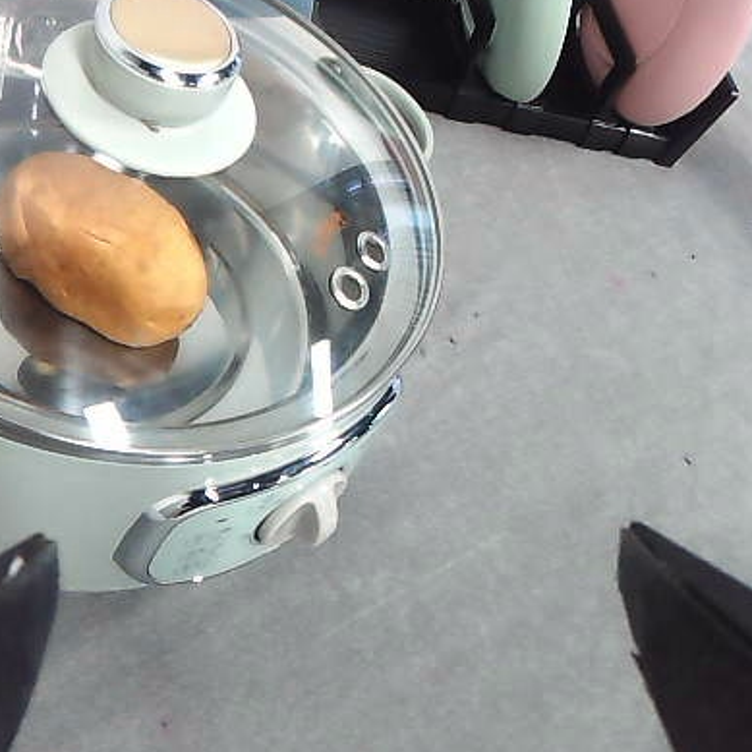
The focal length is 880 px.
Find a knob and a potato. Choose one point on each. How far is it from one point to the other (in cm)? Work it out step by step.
Knob: at (308, 517), depth ≈ 31.7 cm
Potato: at (109, 254), depth ≈ 34.1 cm
Gap across the image ≈ 12.5 cm
Depth gap = 34.1 - 31.7 = 2.4 cm
Straight-line distance = sqrt(gap across the image^2 + depth gap^2) = sqrt(12.5^2 + 2.4^2) = 12.7 cm
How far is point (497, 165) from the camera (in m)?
0.64
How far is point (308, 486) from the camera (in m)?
0.31
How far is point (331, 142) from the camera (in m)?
0.40
